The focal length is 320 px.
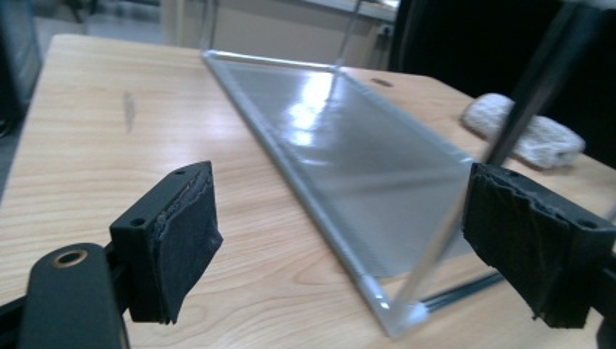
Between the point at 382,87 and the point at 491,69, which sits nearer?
the point at 382,87

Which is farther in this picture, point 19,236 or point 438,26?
point 438,26

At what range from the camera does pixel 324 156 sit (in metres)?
0.330

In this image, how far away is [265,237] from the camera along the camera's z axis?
0.214 meters

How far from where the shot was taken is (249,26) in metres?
1.594

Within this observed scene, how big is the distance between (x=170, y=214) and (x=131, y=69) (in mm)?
403

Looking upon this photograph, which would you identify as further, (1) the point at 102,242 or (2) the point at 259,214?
(2) the point at 259,214

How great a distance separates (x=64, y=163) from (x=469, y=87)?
1464mm

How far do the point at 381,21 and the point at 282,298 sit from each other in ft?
6.750

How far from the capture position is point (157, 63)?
43.5cm

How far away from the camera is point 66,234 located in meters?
0.177

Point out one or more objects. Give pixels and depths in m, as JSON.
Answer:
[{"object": "cloth", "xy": [549, 143], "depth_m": 0.459}, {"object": "silvery shelf", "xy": [349, 146], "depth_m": 0.364}]

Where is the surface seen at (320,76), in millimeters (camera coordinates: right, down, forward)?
(23, -180, 578)

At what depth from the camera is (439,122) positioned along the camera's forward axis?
0.524 metres

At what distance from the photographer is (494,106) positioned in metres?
0.511

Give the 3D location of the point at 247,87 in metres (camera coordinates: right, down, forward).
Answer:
(-0.084, -0.121, 0.439)

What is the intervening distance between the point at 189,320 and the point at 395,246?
153 mm

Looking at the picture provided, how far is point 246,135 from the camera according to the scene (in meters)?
0.325
